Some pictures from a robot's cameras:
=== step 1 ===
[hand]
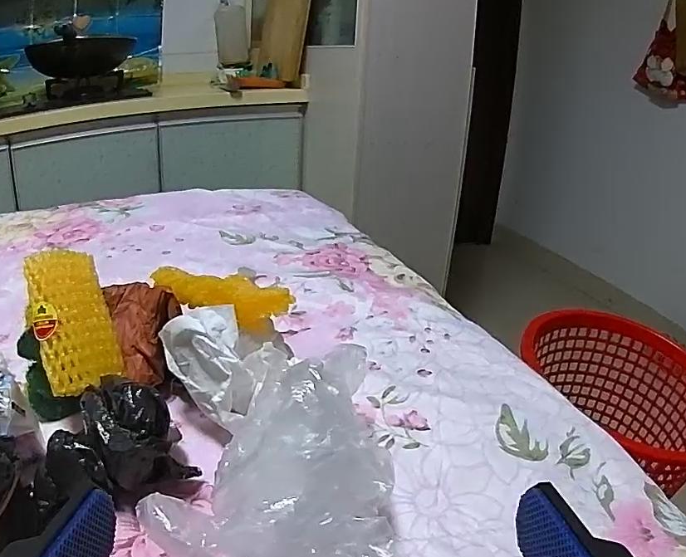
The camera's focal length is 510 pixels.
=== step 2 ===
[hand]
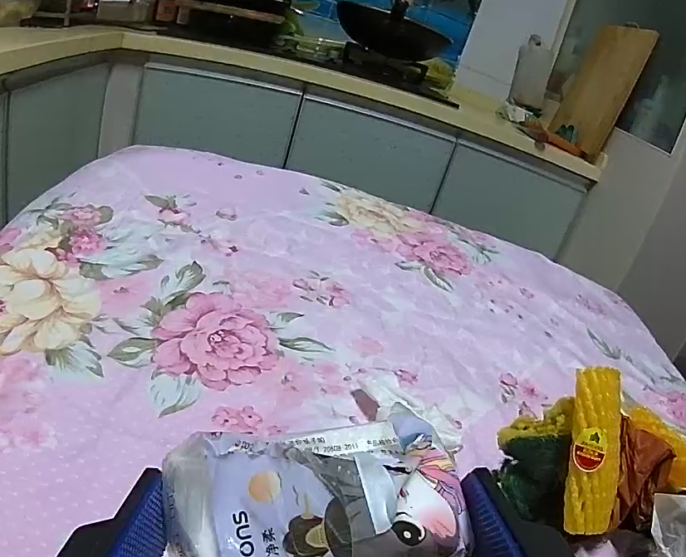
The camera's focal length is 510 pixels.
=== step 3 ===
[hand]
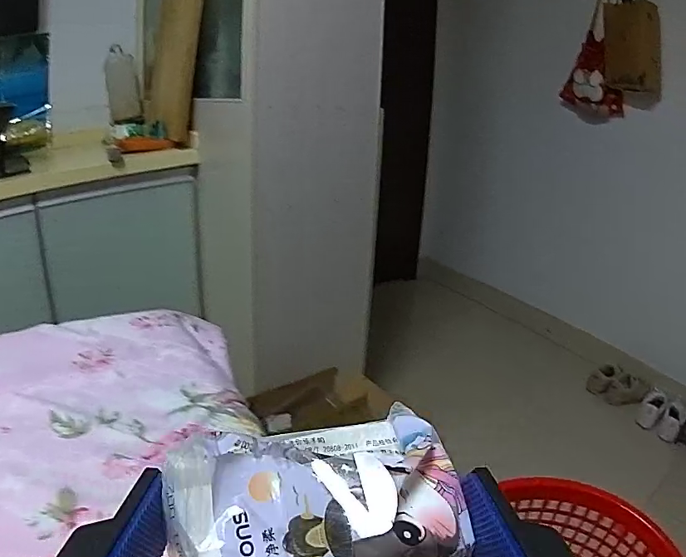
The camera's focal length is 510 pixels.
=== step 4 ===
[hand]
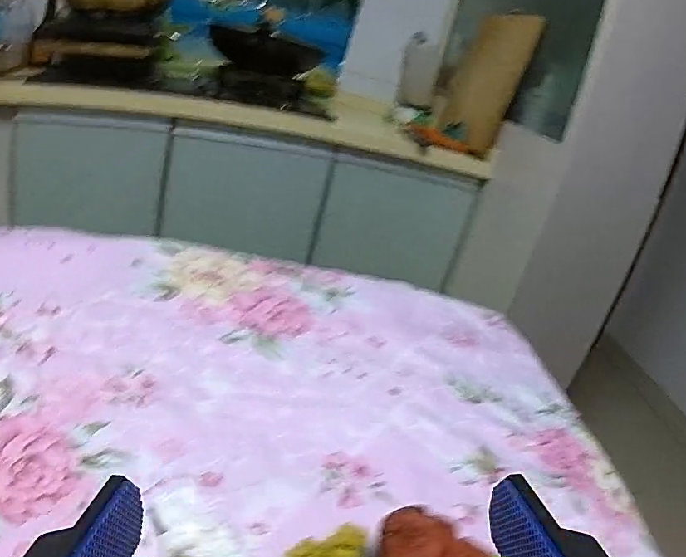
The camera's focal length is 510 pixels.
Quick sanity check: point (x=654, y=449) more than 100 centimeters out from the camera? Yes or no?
Yes

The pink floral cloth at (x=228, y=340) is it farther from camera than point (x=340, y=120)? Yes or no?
No

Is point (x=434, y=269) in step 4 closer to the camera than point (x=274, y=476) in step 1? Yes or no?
No

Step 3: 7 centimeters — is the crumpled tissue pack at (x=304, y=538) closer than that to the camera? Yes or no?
No

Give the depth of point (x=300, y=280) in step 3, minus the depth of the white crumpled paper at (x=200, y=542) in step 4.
87.9 centimeters

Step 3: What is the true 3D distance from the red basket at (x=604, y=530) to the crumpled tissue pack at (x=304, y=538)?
~36.1 centimeters

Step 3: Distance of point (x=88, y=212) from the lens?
~103.0 centimeters

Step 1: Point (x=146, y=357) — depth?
~26.5 centimeters

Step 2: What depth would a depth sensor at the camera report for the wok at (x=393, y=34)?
~117.7 centimeters

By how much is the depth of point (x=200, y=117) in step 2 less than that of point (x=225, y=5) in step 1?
48.5 centimeters

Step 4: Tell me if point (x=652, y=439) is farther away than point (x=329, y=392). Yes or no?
Yes

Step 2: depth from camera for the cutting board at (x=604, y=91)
~116.1 centimeters

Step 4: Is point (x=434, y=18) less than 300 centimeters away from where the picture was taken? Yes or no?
Yes

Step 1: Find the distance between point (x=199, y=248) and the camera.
~47.6 centimeters

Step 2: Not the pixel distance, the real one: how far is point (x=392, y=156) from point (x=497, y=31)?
~77.7 centimeters

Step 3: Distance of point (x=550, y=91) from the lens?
~185.2 centimeters

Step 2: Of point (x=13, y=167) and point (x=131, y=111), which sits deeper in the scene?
Point (x=131, y=111)

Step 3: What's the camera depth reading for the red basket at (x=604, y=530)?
~33.3 centimeters

